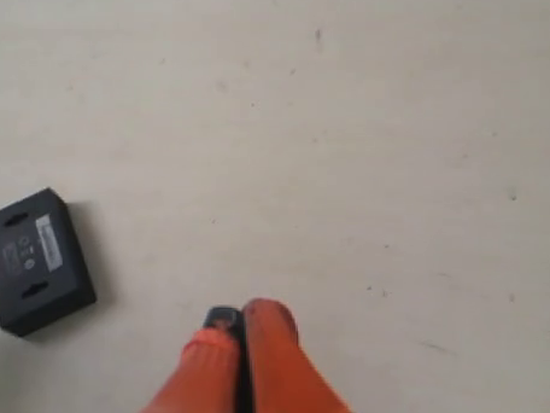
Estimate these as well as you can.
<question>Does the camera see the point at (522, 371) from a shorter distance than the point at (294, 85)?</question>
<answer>Yes.</answer>
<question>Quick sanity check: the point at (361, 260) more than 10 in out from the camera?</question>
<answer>Yes.</answer>
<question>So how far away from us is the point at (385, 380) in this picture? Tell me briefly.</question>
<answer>That's 13.1 in.</answer>
